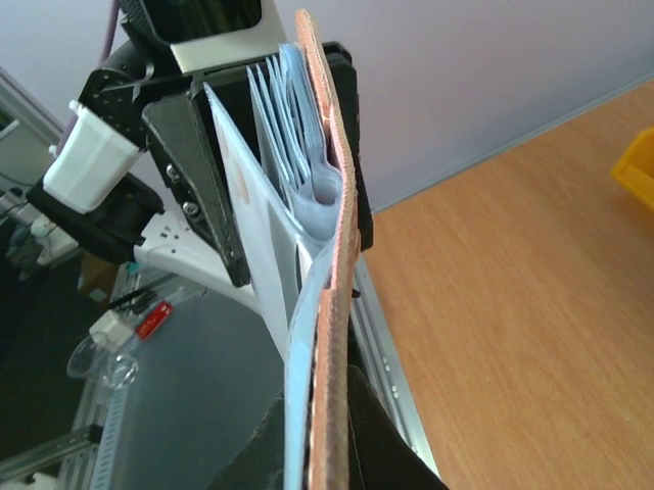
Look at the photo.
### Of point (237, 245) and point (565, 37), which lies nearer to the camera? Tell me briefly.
That's point (237, 245).

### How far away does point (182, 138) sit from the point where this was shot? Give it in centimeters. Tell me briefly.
Around 15.1 cm.

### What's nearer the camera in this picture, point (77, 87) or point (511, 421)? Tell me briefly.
Point (511, 421), by the look of it.

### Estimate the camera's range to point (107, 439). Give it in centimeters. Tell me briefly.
Roughly 69.8 cm from the viewpoint.

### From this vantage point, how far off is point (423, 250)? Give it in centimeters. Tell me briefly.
I'd say 65.8 cm.

